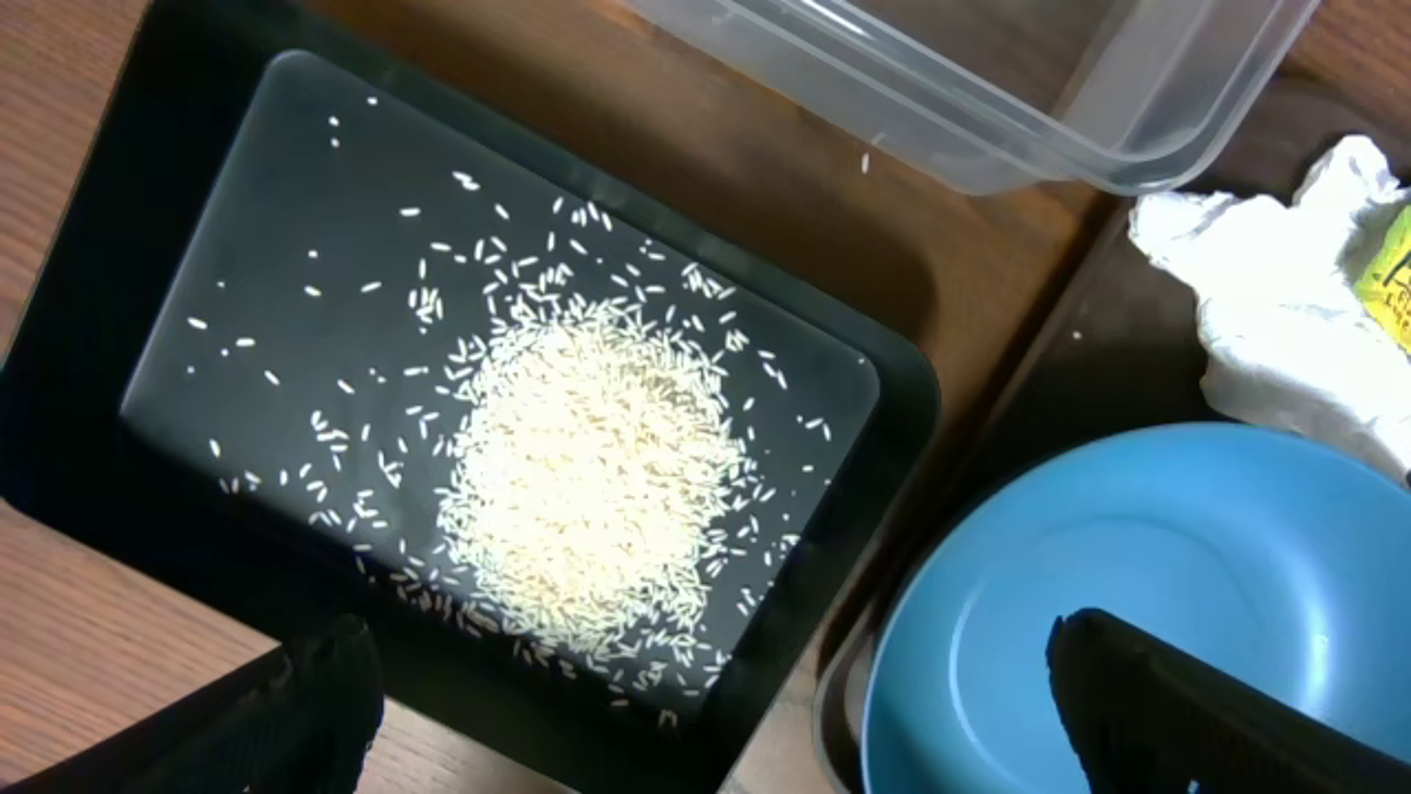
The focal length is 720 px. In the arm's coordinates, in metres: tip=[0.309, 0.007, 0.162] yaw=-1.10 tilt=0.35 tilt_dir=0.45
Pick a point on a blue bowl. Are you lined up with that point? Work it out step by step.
Blue bowl: pixel (1213, 530)
Where the gripper would land: (705, 440)
Error right in the image ≈ 0.184 m
Error up in the image ≈ -0.030 m
Image right, in the arm's axes = (cos(yaw), sin(yaw)) = (cos(-1.10), sin(-1.10)) = (0.454, -0.891)
Image up, in the arm's axes = (-sin(yaw), cos(yaw)) = (0.891, 0.454)
Move = error right · image right + error up · image up = 0.184 · (0.454, -0.891) + (-0.030) · (0.891, 0.454) = (0.057, -0.178) m
New position = tip + move = (0.309, 0.007) + (0.057, -0.178) = (0.366, -0.171) m
Distance to move = √(0.057² + (-0.178)²) = 0.187 m
Lined up (within 0.02 m)? 0.187 ≥ 0.02, so no
